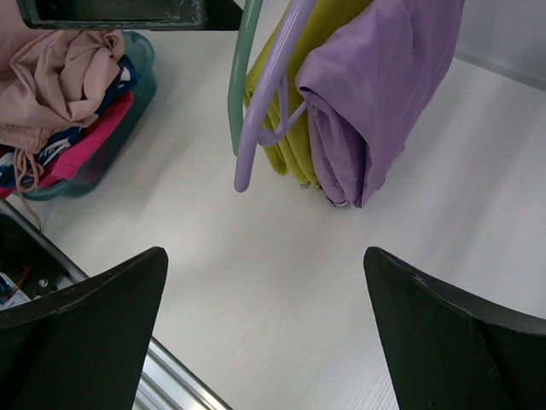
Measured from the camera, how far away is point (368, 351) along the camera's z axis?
464 mm

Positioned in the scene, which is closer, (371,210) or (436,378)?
(436,378)

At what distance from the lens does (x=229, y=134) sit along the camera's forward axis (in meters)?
0.628

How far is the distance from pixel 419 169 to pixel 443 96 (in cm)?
15.3

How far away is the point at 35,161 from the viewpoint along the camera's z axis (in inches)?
20.98

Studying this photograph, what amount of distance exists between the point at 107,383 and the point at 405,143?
0.569 metres

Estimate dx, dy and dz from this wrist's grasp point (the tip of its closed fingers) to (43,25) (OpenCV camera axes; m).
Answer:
(-0.108, -0.109, 0.013)

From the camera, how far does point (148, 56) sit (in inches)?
24.42

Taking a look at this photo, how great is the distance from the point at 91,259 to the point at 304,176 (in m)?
0.399

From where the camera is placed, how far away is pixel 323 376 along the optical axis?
46.2cm

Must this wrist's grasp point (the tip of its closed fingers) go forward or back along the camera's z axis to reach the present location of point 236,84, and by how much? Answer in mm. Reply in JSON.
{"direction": "forward", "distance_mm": 84}

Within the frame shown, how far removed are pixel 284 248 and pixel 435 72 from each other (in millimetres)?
317

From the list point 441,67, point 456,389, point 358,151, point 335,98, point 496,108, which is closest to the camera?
point 456,389

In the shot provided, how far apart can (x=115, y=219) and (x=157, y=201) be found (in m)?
0.082

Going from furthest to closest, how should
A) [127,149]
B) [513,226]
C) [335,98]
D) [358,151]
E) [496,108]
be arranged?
[127,149] → [496,108] → [513,226] → [358,151] → [335,98]

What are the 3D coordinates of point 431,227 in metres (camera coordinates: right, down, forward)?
(0.243, 0.030, 0.512)

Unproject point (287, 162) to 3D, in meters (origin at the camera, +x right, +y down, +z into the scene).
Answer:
(0.018, -0.056, 0.412)

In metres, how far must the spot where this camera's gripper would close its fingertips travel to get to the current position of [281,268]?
0.382

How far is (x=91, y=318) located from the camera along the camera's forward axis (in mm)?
87

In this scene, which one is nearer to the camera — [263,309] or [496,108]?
[263,309]

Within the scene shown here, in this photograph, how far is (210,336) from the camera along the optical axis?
504mm

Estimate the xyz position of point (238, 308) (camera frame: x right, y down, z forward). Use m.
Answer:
(-0.053, 0.154, 0.512)

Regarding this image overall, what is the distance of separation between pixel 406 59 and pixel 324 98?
134 mm

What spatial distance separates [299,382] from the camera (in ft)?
1.522

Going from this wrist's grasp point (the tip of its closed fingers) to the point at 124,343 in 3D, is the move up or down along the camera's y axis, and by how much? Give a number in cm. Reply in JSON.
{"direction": "down", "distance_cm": 2.4}

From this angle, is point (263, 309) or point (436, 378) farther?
point (263, 309)

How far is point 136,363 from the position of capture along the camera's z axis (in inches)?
4.55
